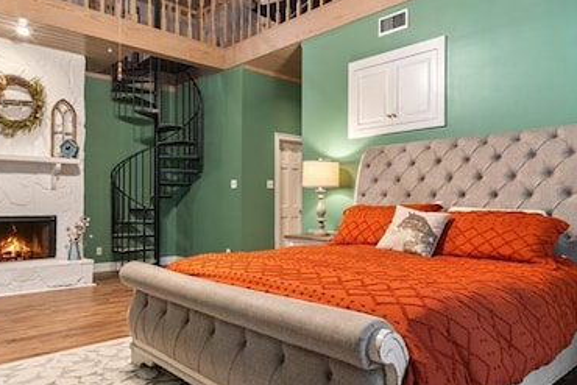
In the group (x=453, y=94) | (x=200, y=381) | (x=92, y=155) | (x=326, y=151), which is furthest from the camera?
(x=92, y=155)

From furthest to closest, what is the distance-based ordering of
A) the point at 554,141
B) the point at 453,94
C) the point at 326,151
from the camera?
the point at 326,151
the point at 453,94
the point at 554,141

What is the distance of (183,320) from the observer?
226 centimetres

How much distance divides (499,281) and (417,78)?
253 centimetres

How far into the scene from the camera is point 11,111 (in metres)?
5.12

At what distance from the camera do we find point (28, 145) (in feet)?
17.2

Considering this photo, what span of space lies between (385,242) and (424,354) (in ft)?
5.92

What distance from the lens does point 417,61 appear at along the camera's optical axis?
406 centimetres

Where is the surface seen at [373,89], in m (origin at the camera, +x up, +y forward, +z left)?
(0.99, 4.40, -0.82)

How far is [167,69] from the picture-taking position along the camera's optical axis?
22.6ft

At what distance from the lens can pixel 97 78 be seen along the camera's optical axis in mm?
6514

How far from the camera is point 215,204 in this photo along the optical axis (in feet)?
21.2

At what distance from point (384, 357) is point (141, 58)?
6.61 meters

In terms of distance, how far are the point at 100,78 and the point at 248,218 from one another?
302 centimetres

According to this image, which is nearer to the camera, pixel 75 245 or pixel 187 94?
pixel 75 245

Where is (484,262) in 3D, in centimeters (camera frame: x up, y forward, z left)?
(-40, 254, -110)

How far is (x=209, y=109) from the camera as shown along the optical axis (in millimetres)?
6628

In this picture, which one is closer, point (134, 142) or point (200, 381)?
point (200, 381)

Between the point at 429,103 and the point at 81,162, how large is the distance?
417cm

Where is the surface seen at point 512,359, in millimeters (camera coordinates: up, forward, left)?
(-624, 1667, -833)

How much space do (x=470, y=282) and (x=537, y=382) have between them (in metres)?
0.72

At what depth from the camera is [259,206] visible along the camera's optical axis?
6.25 m

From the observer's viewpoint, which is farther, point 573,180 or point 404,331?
point 573,180
